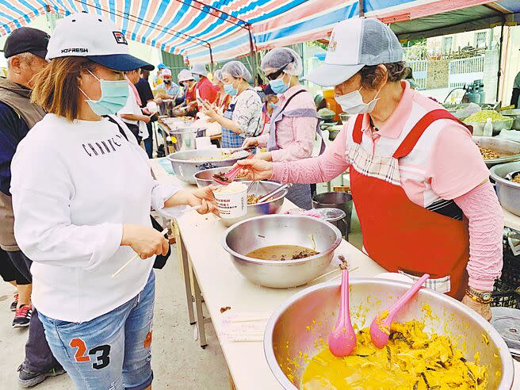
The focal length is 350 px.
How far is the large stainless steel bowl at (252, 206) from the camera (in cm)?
196.0
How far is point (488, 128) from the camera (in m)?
3.076
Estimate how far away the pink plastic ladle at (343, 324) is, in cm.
101.5
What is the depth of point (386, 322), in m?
1.028
